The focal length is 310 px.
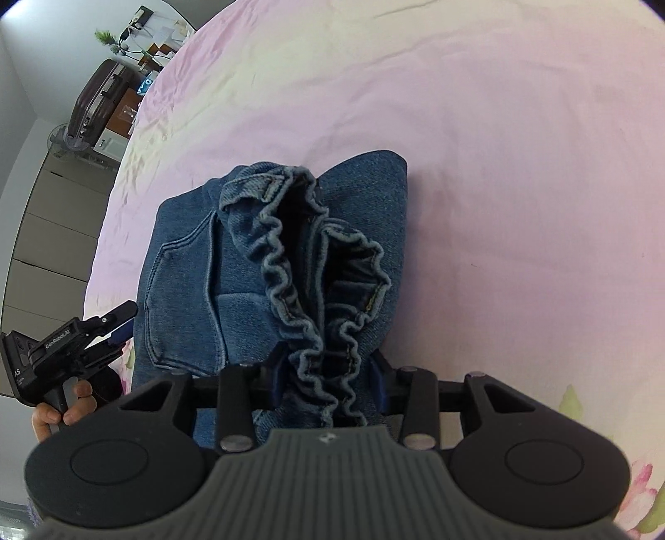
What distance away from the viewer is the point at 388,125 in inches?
8.78

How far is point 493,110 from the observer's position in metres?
0.170

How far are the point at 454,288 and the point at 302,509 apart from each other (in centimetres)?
15.2

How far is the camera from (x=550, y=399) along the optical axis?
12.1cm

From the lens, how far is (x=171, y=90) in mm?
621

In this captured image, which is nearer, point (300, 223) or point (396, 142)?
point (300, 223)

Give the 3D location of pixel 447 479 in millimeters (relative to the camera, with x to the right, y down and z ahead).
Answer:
(20, 36, 45)

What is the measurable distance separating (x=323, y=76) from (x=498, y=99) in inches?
7.85

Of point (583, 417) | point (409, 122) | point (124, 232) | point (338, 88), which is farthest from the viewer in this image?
point (124, 232)

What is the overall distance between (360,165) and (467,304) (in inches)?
3.98

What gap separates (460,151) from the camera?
182mm

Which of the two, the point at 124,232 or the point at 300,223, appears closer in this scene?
the point at 300,223

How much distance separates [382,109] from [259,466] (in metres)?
0.260

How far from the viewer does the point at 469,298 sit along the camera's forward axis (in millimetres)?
162

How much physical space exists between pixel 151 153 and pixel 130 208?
0.143m

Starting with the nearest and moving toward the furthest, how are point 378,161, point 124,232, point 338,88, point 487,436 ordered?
1. point 487,436
2. point 378,161
3. point 338,88
4. point 124,232

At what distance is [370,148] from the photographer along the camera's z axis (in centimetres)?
23.0

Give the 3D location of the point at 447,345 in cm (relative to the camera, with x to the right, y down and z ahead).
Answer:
(6.3, 3.7, 16.4)

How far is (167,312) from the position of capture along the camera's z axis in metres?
0.244

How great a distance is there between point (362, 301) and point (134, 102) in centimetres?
201.8

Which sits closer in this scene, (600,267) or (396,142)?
(600,267)

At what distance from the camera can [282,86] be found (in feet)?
1.072

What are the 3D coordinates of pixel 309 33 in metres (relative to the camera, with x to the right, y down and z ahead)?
(-0.037, -0.340, 0.325)
